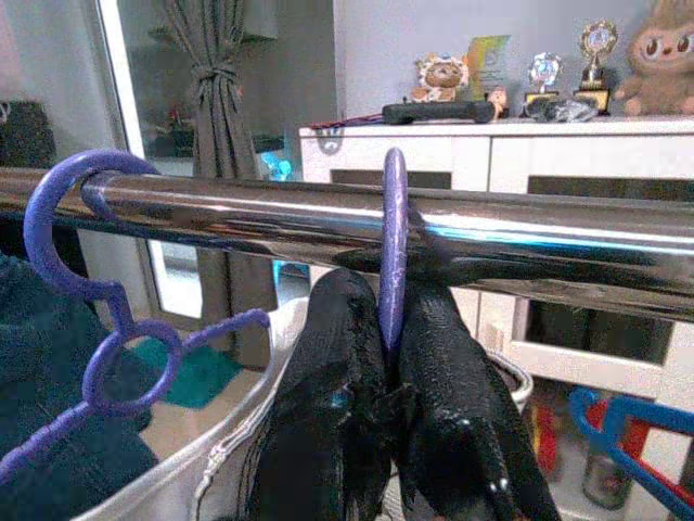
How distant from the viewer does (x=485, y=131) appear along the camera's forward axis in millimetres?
737

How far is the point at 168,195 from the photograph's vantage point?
5.12 inches

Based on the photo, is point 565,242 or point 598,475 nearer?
point 565,242

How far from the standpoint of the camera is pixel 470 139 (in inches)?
29.51

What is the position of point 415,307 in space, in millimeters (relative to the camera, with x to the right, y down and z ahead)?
(14, 10, 84)

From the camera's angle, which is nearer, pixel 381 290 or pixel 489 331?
pixel 381 290

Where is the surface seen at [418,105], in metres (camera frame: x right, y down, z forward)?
(0.138, -0.278, 0.822)

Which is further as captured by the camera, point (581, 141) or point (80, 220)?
point (581, 141)

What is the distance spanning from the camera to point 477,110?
75.8 centimetres

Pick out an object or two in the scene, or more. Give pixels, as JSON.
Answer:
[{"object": "hanger hook", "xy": [393, 255]}]

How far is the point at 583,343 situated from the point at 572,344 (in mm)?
20

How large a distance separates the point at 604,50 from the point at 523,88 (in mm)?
181

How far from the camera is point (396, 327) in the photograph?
3.02 inches

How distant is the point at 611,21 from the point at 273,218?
1109mm

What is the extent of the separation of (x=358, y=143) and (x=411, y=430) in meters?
0.808

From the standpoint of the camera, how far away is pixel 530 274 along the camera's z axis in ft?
0.308

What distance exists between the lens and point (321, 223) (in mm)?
110

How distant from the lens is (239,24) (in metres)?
1.331
